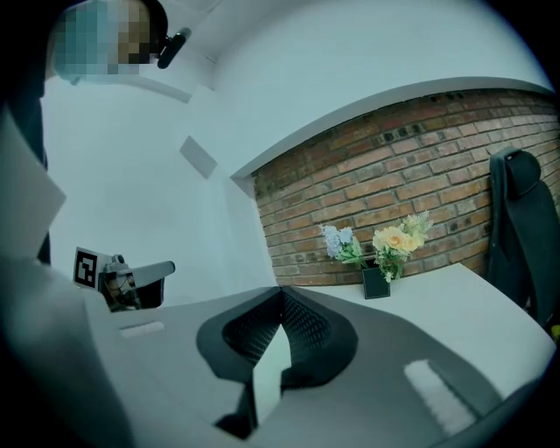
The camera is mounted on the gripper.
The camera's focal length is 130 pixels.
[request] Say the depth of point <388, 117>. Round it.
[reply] Around 37 cm.
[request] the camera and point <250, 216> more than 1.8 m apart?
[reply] Nope.
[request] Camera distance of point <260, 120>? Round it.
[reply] Close to 52 cm.
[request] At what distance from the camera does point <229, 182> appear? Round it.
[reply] 66 cm from the camera.
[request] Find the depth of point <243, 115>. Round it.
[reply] Around 58 cm.
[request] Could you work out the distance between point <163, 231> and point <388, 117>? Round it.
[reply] Close to 107 cm.
